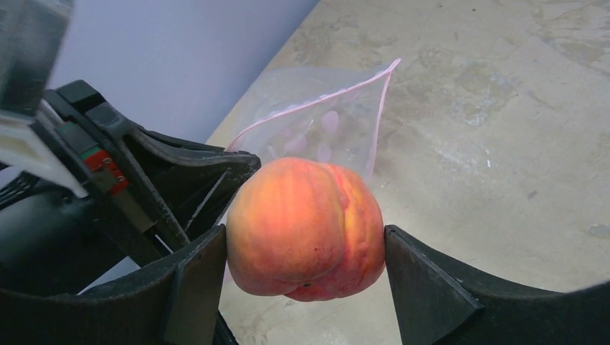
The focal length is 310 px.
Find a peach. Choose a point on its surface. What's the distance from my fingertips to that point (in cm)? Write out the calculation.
Where the fingertips would meet: pixel (306, 232), depth ≈ 14.8 cm
Peach: pixel (306, 246), depth ≈ 12.0 cm
Ahead = object depth − fingertip depth = 12.0 − 14.8 = -2.8 cm
Right of the fingertips ≈ 0.0 cm
Down from the fingertips ≈ 0.0 cm
Straight-line distance = √(ahead² + right² + down²) = √((-2.8)² + 0.0² + 0.0²) = 2.8 cm
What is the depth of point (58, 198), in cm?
12.9
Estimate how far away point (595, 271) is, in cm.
27.7
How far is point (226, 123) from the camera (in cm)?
59.0
